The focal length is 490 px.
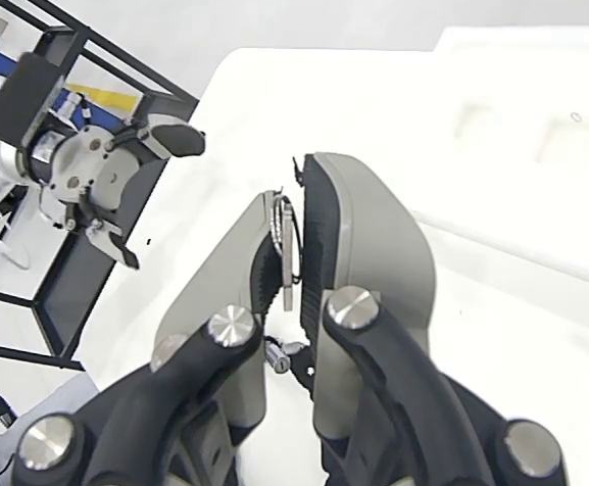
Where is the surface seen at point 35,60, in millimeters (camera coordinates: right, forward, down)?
(-194, 348, -135)

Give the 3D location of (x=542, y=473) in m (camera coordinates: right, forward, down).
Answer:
(0.034, 0.069, 0.032)

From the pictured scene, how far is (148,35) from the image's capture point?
2.679 m

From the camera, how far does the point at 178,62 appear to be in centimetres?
230.6

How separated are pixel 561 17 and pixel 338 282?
1.277 m

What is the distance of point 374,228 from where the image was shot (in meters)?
0.104

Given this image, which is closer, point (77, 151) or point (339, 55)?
point (77, 151)

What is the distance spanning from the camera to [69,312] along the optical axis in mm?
1322

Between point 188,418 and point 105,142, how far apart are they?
1.323 ft

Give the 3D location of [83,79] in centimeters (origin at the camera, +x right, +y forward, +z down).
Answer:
(-130.4, 288.1, -99.6)

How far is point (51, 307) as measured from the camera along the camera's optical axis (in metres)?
1.417

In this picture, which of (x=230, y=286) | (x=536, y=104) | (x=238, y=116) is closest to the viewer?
(x=230, y=286)

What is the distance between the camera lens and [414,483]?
0.068 meters

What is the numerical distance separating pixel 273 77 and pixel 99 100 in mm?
2282

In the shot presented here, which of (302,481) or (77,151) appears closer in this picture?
(77,151)

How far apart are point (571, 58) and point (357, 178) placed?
38.5cm

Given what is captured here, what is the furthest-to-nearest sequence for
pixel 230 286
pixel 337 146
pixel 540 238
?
pixel 337 146 > pixel 540 238 > pixel 230 286

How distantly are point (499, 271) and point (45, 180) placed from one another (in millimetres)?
419

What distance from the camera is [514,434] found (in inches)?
2.91

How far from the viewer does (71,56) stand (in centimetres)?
105.7

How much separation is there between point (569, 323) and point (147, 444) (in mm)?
388

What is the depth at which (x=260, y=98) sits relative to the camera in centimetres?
72.9
